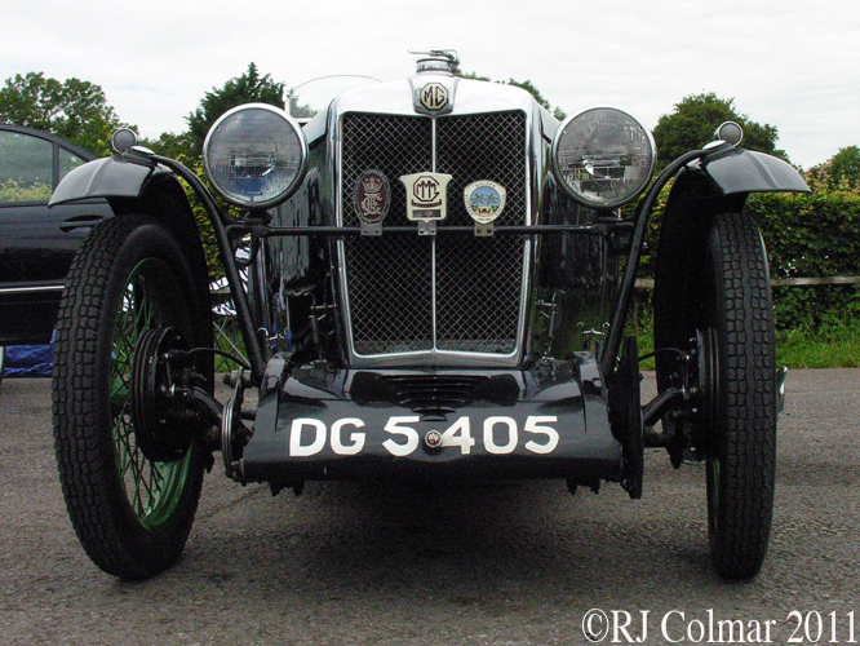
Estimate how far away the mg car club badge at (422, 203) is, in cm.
280.1
